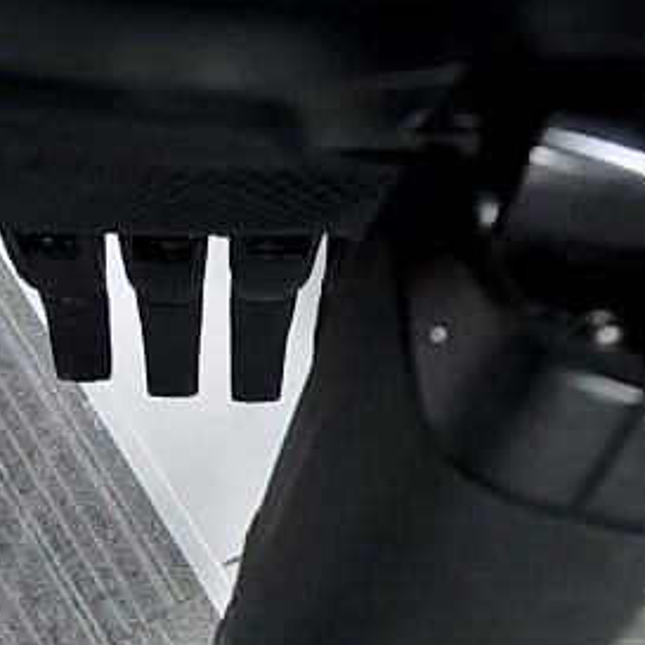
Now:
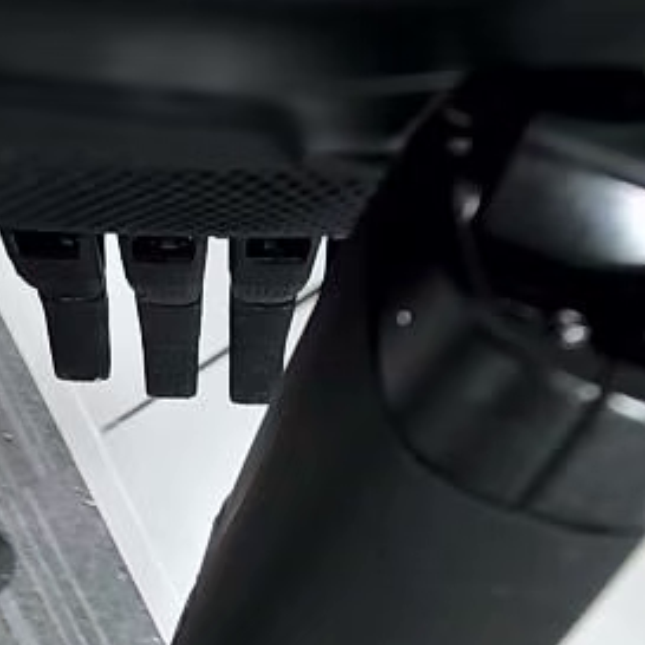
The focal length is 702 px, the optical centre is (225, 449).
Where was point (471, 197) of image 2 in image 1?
on the gripper
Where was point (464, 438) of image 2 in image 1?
on the gripper
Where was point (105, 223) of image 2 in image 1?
on the gripper
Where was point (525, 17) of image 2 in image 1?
on the gripper
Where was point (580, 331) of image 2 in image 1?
on the gripper
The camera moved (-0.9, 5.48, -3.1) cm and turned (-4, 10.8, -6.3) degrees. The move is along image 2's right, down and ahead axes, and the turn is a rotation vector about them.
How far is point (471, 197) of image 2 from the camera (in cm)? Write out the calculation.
In image 1: it moves with the camera, so can't triangulate
Depth by eye ≈ 4.2 cm
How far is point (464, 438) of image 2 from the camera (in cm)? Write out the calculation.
In image 1: it moves with the camera, so can't triangulate
Depth by eye ≈ 4.2 cm
